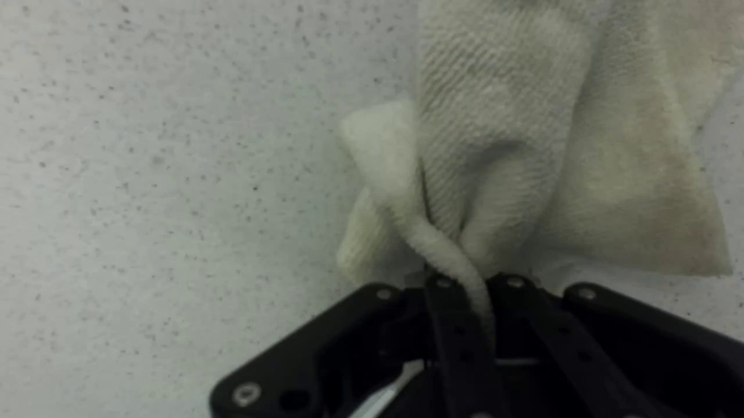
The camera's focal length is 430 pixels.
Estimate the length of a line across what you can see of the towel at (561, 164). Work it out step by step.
Actual size ≈ 12.2 cm
Edges: (356, 164), (701, 164)
Apparent size = 701 - 356 = 345 px
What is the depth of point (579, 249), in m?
0.168
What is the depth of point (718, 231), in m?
0.156
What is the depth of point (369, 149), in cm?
14.3
